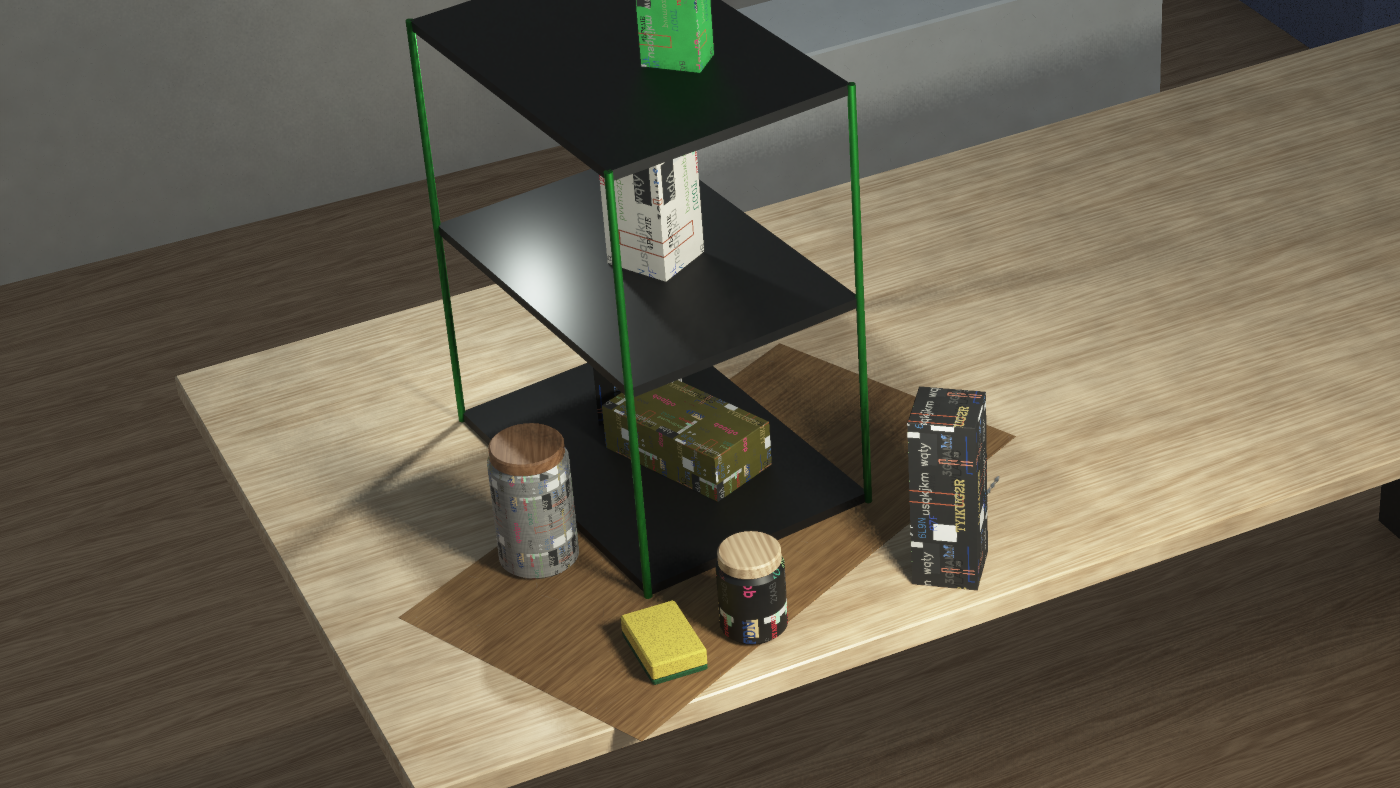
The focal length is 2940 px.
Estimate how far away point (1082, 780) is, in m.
4.01
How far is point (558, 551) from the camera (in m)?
3.03
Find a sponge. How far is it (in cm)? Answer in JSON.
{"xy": [664, 642], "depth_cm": 290.9}
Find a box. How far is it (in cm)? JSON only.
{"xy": [691, 438], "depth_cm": 312.5}
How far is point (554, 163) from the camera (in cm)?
553.5
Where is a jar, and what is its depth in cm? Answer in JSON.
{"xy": [532, 501], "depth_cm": 298.9}
